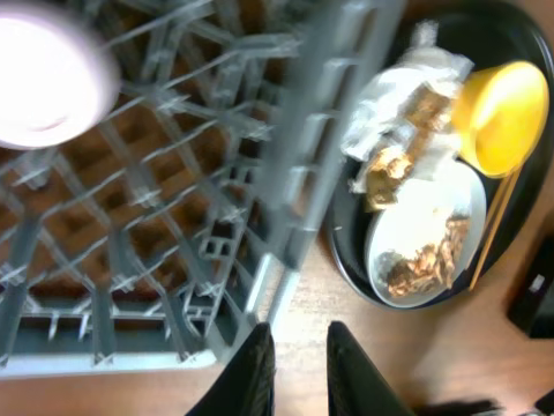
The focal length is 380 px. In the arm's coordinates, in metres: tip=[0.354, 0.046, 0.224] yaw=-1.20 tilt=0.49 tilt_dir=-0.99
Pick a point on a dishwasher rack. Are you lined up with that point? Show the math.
Dishwasher rack: pixel (120, 236)
Where the gripper would land: (164, 159)
Gap right in the picture ≈ -0.039 m
Gap up in the picture ≈ -0.053 m
Picture right, in the arm's axes = (cos(yaw), sin(yaw)) = (cos(-1.20), sin(-1.20)) = (0.362, -0.932)
Picture up, in the arm's axes = (-sin(yaw), cos(yaw)) = (0.932, 0.362)
Move = gap right · picture right + gap up · picture up = -0.039 · (0.362, -0.932) + (-0.053) · (0.932, 0.362) = (-0.064, 0.017) m
Target = tip + move = (0.354, 0.046) + (-0.064, 0.017) = (0.290, 0.063) m
Length of the move = √((-0.064)² + 0.017²) = 0.066 m
Lined up (within 0.02 m)? 0.066 ≥ 0.02, so no
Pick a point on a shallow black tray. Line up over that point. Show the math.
Shallow black tray: pixel (489, 32)
Where the gripper would land: (164, 159)
Gap right in the picture ≈ 0.346 m
Gap up in the picture ≈ 0.105 m
Picture right, in the arm's axes = (cos(yaw), sin(yaw)) = (cos(-1.20), sin(-1.20)) = (0.362, -0.932)
Picture up, in the arm's axes = (-sin(yaw), cos(yaw)) = (0.932, 0.362)
Move = gap right · picture right + gap up · picture up = 0.346 · (0.362, -0.932) + 0.105 · (0.932, 0.362) = (0.223, -0.284) m
Target = tip + move = (0.354, 0.046) + (0.223, -0.284) = (0.577, -0.238) m
Length of the move = √(0.223² + (-0.284)²) = 0.361 m
Lined up before moving (within 0.02 m)? 0.361 ≥ 0.02, so no
